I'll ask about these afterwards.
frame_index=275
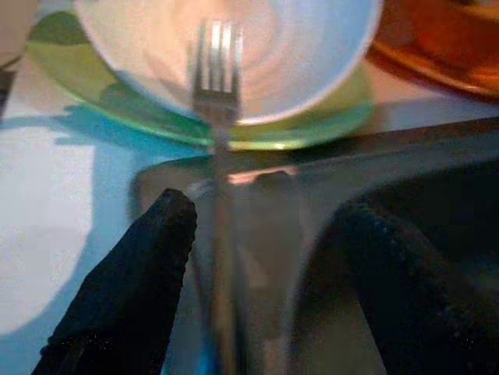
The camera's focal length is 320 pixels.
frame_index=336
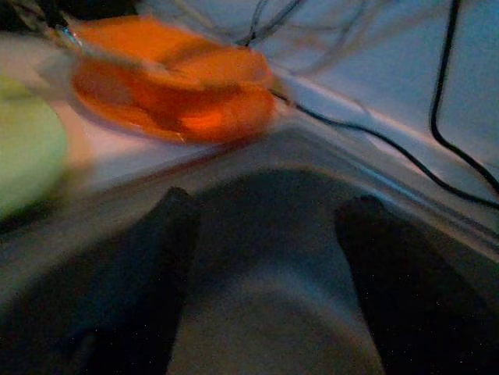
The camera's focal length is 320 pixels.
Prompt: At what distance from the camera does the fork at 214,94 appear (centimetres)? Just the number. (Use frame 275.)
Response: 15.8

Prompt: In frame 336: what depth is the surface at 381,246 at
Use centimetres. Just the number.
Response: 7.8

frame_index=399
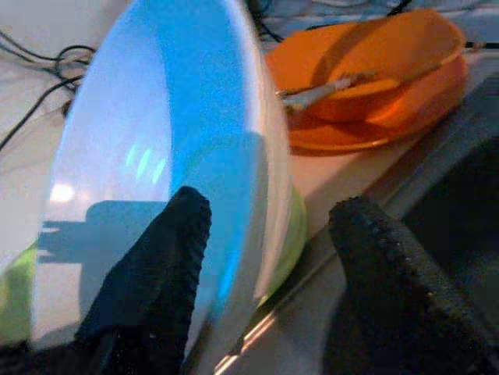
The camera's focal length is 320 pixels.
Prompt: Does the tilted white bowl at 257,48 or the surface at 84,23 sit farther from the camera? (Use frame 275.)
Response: tilted white bowl at 257,48

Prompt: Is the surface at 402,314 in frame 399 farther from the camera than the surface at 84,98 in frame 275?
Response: No

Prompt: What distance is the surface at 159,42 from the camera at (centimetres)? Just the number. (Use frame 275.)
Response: 17.6

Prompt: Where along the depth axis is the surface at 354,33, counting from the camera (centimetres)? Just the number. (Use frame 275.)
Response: 17.5

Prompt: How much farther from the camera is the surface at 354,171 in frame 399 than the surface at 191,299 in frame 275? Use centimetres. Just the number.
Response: 14.9

